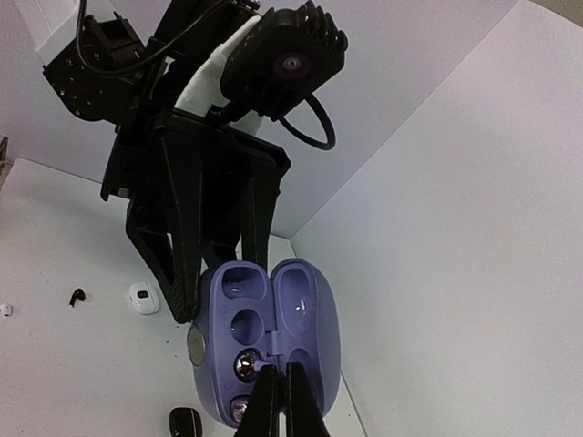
From point 246,338, how far is point 291,29? Use cm. Just the number.
11.2
Let me know the depth of point 291,29. Use cm. Just the number.
10.0
From point 435,119, how far is point 232,146? Use cm. Just the number.
61.5
Taking point 310,357 as the closer one, how much farther is point 435,119? Use cm. Just the number.
51.9
From the camera's viewpoint, is point 500,137 closer in than point 246,338?
No.
